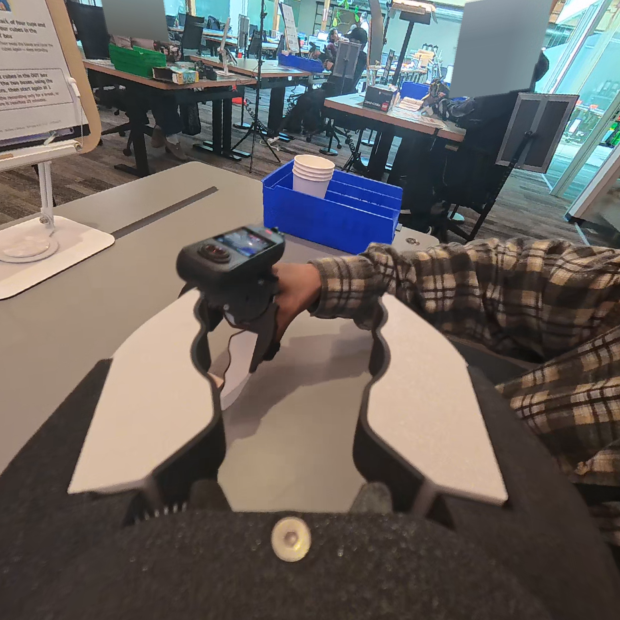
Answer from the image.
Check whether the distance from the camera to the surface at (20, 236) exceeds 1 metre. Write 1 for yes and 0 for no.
0
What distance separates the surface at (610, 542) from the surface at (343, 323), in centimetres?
36.3
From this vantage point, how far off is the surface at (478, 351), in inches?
22.9
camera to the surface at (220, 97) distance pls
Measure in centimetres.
263.7
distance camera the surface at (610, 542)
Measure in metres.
0.292
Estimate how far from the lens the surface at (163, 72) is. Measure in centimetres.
207.5
